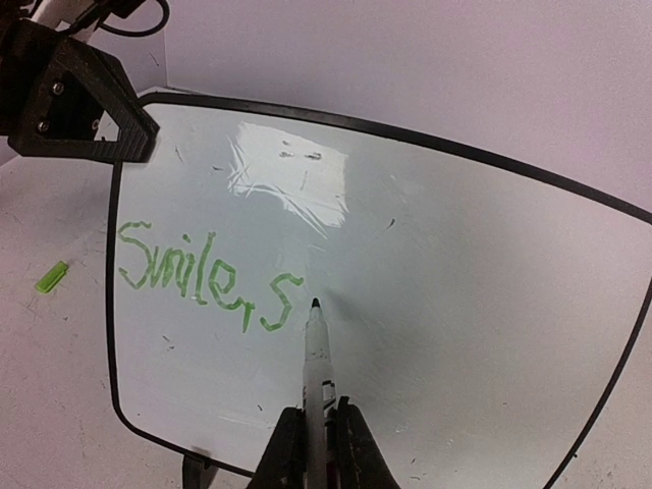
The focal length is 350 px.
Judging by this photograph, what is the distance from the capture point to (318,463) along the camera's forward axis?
6.7 centimetres

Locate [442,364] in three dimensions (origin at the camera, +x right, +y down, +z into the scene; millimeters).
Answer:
(59, 55, 153)

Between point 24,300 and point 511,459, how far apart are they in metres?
0.439

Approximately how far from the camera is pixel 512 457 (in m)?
0.161

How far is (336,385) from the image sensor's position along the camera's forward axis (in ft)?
0.529

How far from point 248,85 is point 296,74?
127 mm

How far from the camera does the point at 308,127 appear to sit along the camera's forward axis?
0.140 m

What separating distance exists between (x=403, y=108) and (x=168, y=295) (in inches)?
21.30

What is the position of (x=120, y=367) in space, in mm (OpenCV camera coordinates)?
(-118, 71, 179)

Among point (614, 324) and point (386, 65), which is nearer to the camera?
point (614, 324)

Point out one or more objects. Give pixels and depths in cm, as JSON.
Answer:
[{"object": "marker", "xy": [313, 358], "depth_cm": 10.9}]

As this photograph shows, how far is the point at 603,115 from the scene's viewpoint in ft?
1.307

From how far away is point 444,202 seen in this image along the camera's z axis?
0.139m

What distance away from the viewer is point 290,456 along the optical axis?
6.6 cm

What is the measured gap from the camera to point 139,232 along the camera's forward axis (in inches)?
6.28

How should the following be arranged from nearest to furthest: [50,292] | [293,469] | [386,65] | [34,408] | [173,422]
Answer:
[293,469] → [173,422] → [34,408] → [50,292] → [386,65]

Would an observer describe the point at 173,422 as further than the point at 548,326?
Yes

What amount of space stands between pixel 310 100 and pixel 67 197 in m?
0.471
